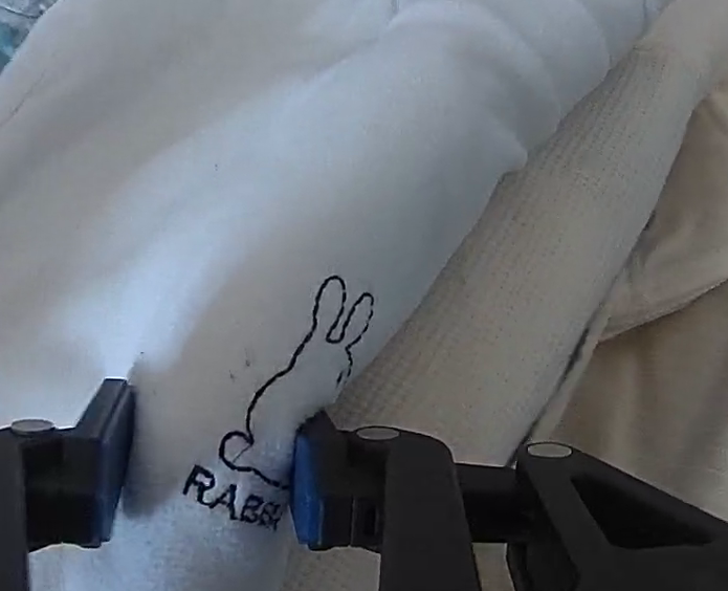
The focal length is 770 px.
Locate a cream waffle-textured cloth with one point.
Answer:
[529, 284]

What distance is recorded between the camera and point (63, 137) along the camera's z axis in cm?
24.9

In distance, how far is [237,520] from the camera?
0.410 ft

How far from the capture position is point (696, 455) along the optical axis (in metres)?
0.270

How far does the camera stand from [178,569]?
0.122m

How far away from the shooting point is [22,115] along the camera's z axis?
10.03 inches

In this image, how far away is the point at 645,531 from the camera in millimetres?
87

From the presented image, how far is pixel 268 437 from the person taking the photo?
0.418 ft
